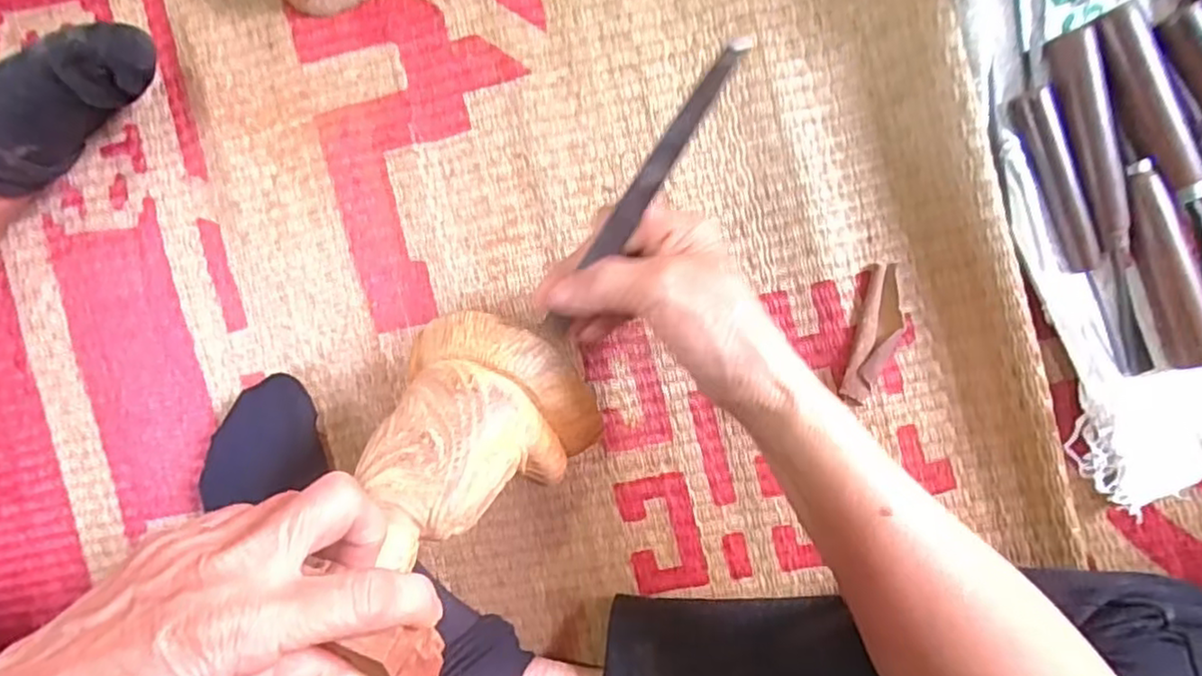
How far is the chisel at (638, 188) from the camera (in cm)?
30.9
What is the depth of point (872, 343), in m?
0.381
